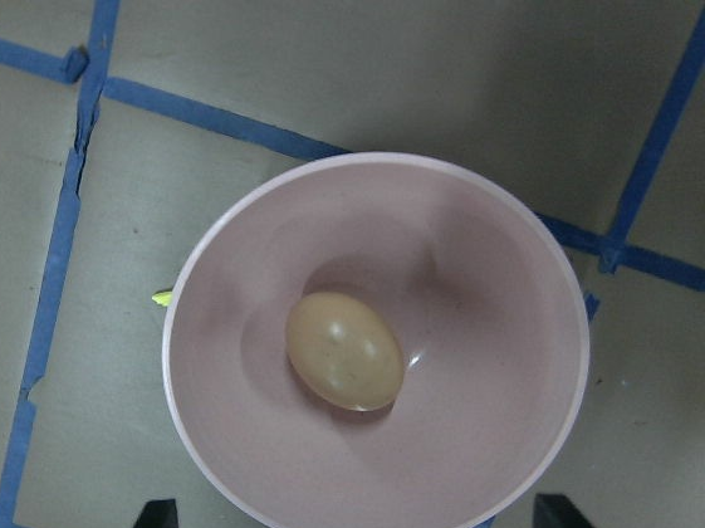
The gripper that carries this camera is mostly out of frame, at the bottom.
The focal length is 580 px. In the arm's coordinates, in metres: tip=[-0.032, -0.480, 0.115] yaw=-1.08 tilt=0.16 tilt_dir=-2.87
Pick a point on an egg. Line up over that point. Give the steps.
Egg: at (343, 348)
Spot straight below the gripper: (343, 391)
Offset right in the image ≈ 0.000 m
Offset up in the image ≈ 0.018 m
Image right, in the arm's axes = (cos(yaw), sin(yaw)) = (cos(-1.08), sin(-1.08)) = (0.471, -0.882)
Image up, in the arm's axes = (-sin(yaw), cos(yaw)) = (0.882, 0.471)
Move = offset right * image right + offset up * image up = 0.000 * (0.471, -0.882) + 0.018 * (0.882, 0.471) = (0.016, 0.008) m
Target = tip + move = (-0.032, -0.480) + (0.016, 0.008) = (-0.016, -0.472) m
Distance to move = sqrt(0.016^2 + 0.008^2) = 0.018 m
Lined up already (within 0.02 m)? 0.018 < 0.02, so yes
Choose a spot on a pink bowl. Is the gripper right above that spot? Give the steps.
Pink bowl: at (410, 233)
Spot straight below the gripper: (343, 391)
Offset right in the image ≈ 0.028 m
Offset up in the image ≈ 0.063 m
Image right, in the arm's axes = (cos(yaw), sin(yaw)) = (cos(-1.08), sin(-1.08)) = (0.471, -0.882)
Image up, in the arm's axes = (-sin(yaw), cos(yaw)) = (0.882, 0.471)
Move = offset right * image right + offset up * image up = 0.028 * (0.471, -0.882) + 0.063 * (0.882, 0.471) = (0.069, 0.005) m
Target = tip + move = (-0.032, -0.480) + (0.069, 0.005) = (0.037, -0.475) m
Distance to move = sqrt(0.069^2 + 0.005^2) = 0.069 m
Lined up (within 0.02 m)? 0.069 >= 0.02, so no
